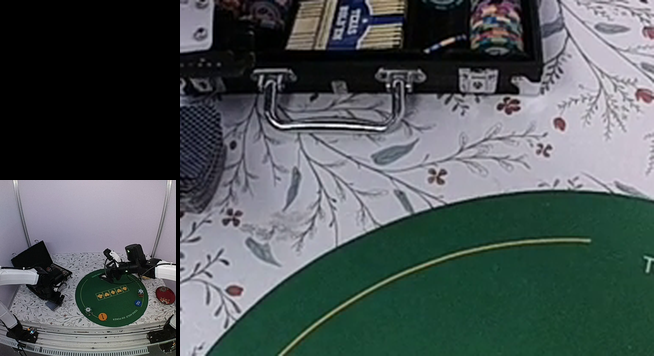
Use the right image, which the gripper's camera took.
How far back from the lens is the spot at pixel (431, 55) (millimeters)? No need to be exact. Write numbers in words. Four hundred one millimetres.
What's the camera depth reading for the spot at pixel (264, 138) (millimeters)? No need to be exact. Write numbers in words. Four hundred fifteen millimetres.
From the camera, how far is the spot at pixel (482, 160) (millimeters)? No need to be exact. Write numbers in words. Three hundred eighty-nine millimetres.
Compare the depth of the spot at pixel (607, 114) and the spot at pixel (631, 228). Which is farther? The spot at pixel (607, 114).
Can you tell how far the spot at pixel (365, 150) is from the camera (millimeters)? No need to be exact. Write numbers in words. Four hundred three millimetres.
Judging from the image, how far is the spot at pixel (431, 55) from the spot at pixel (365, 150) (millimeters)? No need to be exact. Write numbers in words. Eighty millimetres.
